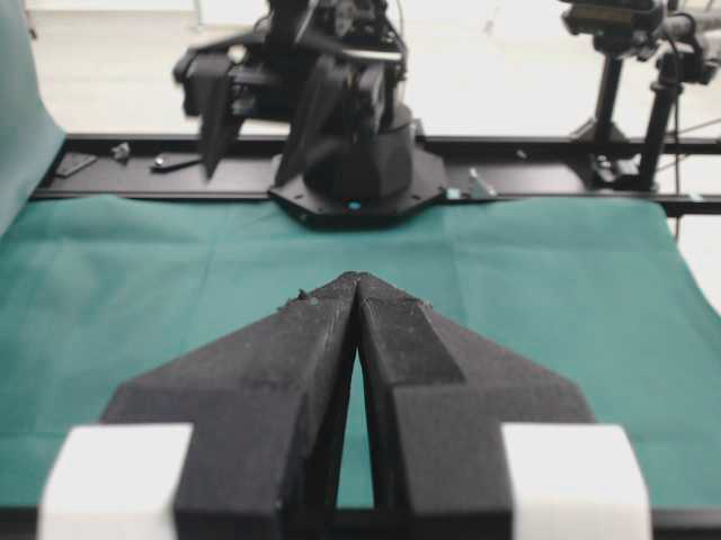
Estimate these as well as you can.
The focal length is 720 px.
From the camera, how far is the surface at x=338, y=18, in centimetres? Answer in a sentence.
The camera is 47.9 centimeters from the surface at x=338, y=18.

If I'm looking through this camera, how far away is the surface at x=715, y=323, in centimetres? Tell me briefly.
Roughly 57.4 centimeters.

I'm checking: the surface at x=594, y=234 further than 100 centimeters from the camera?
no

